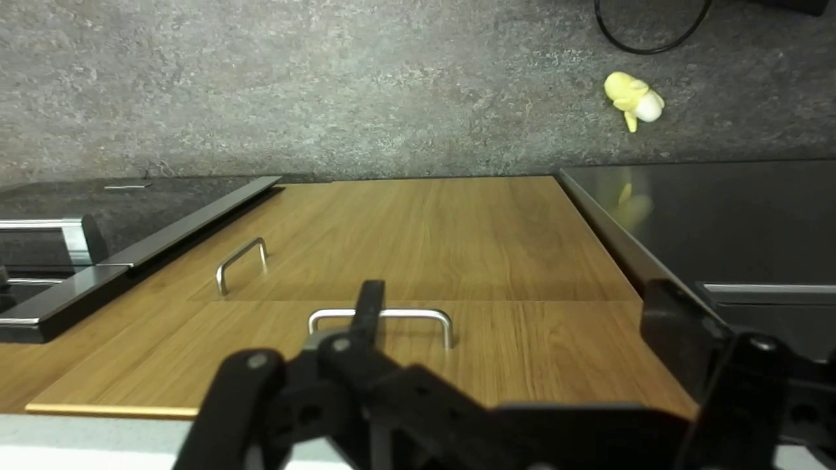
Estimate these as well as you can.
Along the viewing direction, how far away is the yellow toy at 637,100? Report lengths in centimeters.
Approximately 91.6 cm.

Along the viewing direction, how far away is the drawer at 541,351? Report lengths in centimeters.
Approximately 33.5 cm.

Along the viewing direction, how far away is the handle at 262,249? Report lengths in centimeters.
Approximately 58.1 cm.

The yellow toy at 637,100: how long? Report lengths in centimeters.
Approximately 11.3 cm.

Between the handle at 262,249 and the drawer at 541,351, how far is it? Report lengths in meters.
Approximately 0.374 m.

